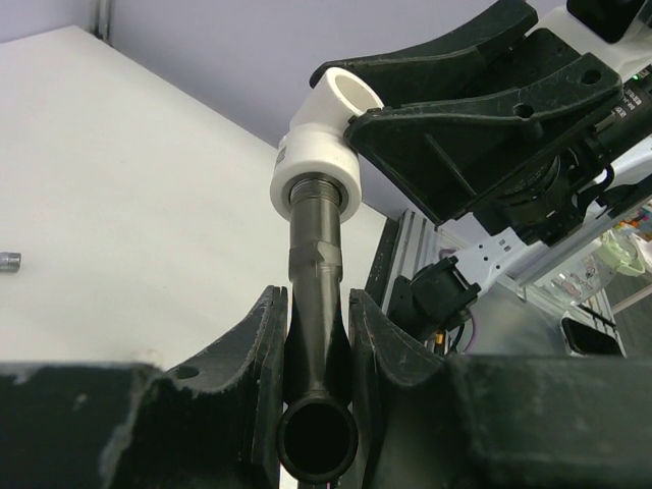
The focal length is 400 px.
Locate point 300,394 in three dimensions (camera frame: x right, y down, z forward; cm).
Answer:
(-0.7, 4.0, 10.7)

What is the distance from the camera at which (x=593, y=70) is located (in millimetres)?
174

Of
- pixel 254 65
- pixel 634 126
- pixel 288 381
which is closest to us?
pixel 288 381

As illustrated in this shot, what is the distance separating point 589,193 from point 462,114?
0.21m

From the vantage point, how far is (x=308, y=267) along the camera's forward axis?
0.436 feet

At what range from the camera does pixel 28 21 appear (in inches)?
25.80

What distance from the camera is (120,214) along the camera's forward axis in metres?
0.53

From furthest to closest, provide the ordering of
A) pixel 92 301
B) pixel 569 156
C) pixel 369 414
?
pixel 92 301
pixel 569 156
pixel 369 414

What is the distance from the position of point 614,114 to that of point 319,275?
22.7 centimetres

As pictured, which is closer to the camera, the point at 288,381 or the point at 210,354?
the point at 210,354

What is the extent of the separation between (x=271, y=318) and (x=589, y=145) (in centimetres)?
24.4

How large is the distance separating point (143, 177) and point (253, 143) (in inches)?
9.43

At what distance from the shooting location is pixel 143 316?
46.1cm

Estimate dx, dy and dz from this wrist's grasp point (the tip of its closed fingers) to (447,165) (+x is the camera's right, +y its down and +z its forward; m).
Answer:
(0.060, -0.056, 0.038)

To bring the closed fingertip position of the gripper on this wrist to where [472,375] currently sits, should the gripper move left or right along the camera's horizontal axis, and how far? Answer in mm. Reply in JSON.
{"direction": "right", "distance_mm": 16}

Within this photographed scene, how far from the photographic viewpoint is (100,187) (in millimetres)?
545

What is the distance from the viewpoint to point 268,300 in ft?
0.41

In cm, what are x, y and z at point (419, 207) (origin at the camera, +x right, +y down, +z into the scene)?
(4.6, -1.9, 19.8)

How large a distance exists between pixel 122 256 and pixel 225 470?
0.50 metres

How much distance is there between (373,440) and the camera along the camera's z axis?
69 millimetres

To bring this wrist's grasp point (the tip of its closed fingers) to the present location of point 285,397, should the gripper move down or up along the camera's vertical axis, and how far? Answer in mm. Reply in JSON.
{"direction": "down", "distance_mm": 23}

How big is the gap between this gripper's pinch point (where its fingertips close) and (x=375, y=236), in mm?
617

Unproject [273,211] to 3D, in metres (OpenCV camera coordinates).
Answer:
(-0.089, -0.059, 0.671)

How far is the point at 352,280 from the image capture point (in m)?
0.66

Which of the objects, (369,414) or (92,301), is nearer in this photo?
(369,414)

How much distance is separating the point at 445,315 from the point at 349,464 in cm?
44.9

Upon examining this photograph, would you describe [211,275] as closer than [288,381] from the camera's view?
No
